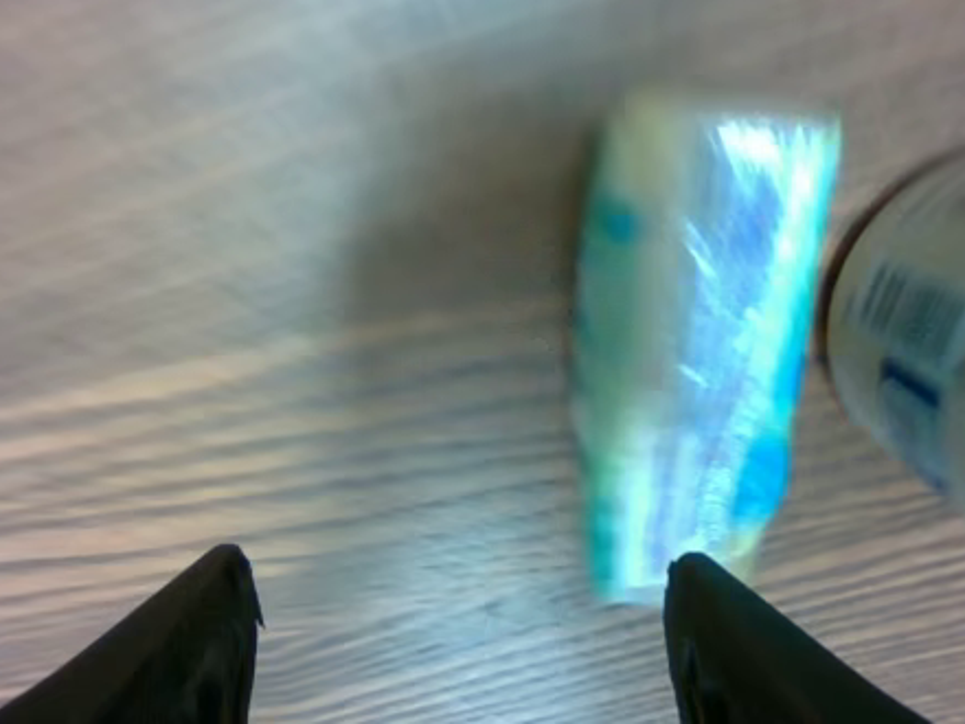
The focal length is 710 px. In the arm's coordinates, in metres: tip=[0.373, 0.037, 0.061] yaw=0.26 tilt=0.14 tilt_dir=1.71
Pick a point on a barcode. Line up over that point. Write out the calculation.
Barcode: at (915, 310)
Spot straight below the gripper: (475, 400)
Offset right in the picture ≈ 0.076 m
Offset up in the picture ≈ 0.028 m
Picture right, in the arm's axes = (cos(yaw), sin(yaw)) = (cos(0.26), sin(0.26)) = (0.966, 0.257)
Picture up, in the arm's axes = (-sin(yaw), cos(yaw)) = (-0.257, 0.966)
Move = offset right × picture right + offset up × picture up = 0.076 × (0.966, 0.257) + 0.028 × (-0.257, 0.966) = (0.066, 0.047) m
New position = tip + move = (0.373, 0.037) + (0.066, 0.047) = (0.439, 0.084) m
Length of the move = √(0.066² + 0.047²) = 0.081 m
Already lined up (within 0.02 m)? 0.081 ≥ 0.02, so no
